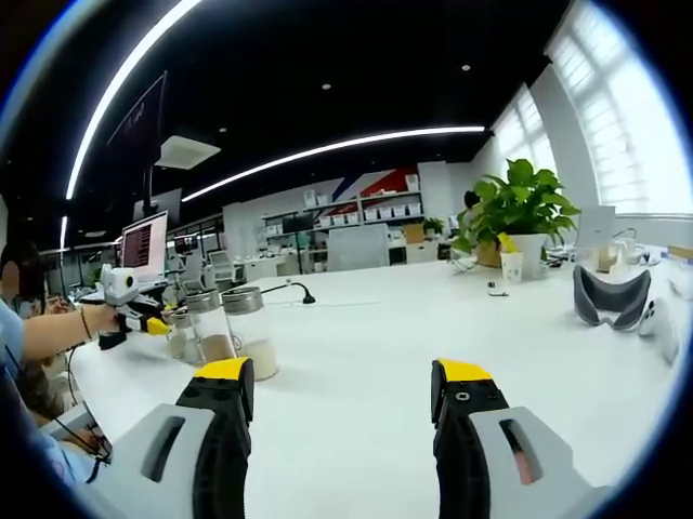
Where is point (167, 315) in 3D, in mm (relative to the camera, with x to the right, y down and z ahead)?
(-321, 101, 314)

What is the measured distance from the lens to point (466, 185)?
461.6cm

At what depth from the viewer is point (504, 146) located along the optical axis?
9.193 ft

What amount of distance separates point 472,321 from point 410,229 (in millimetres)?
2707

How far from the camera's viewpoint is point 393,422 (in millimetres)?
169

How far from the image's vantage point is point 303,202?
5.398 m

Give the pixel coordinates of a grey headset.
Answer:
[612,297]

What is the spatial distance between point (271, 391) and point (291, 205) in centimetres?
546.4

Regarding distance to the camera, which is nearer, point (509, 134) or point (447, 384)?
point (447, 384)

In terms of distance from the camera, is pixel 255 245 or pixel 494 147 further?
pixel 255 245

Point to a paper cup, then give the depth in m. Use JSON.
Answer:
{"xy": [511, 266], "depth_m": 0.499}

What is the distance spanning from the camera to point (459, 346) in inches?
11.17

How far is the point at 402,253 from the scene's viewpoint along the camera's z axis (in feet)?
10.658

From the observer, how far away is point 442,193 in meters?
4.755

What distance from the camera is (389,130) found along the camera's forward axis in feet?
10.795

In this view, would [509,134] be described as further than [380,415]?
Yes

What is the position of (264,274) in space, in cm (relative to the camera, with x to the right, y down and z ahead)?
(-132.1, 24.5, 362.7)

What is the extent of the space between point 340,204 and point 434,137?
267.5 centimetres

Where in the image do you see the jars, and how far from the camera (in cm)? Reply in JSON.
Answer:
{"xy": [248, 330], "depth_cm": 26.1}

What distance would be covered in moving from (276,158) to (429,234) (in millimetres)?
2886
